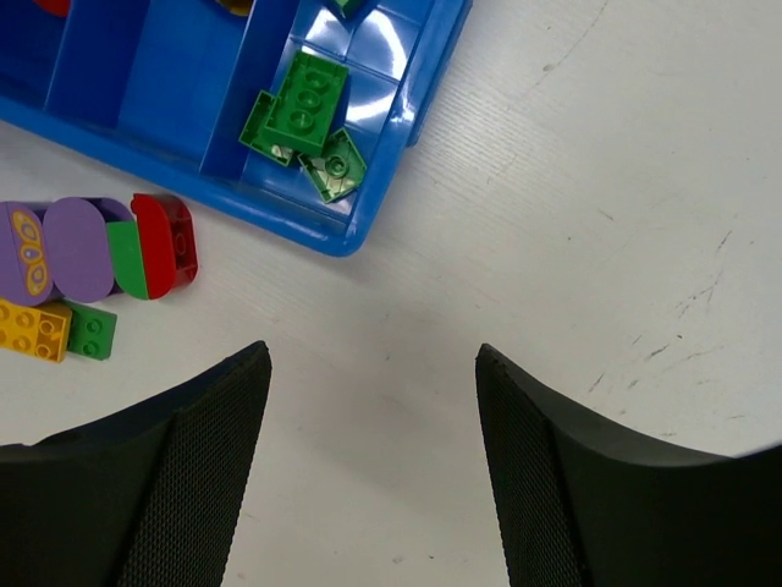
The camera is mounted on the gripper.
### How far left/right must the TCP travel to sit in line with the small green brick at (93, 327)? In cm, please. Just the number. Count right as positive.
-19.2

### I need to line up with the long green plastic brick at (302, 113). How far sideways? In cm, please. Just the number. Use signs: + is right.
-4.3

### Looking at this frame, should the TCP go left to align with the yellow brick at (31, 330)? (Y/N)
Y

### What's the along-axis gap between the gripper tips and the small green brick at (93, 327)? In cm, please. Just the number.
10.2

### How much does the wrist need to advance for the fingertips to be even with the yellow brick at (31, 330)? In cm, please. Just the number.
8.9

